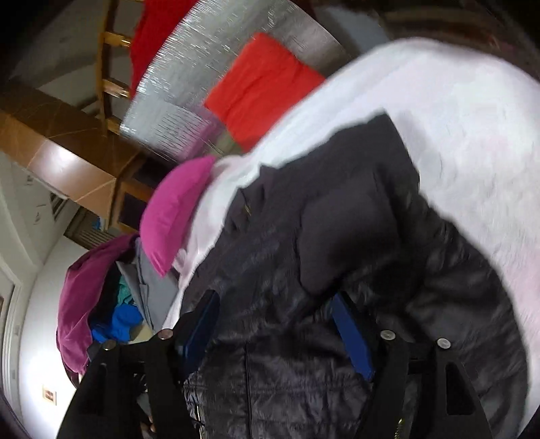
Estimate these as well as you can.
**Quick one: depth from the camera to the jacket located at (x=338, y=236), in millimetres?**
From the viewpoint of this photo, the jacket located at (x=338, y=236) is 157 millimeters away.

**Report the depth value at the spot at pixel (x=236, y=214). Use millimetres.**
The z-distance from the camera to the spot at pixel (x=236, y=214) is 419 millimeters.

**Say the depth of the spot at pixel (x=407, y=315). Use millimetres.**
Measured from the camera, the spot at pixel (x=407, y=315) is 111 millimeters away.

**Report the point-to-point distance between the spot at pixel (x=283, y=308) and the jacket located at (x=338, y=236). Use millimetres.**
The vector from the spot at pixel (x=283, y=308) to the jacket located at (x=338, y=236) has a length of 78 millimeters.

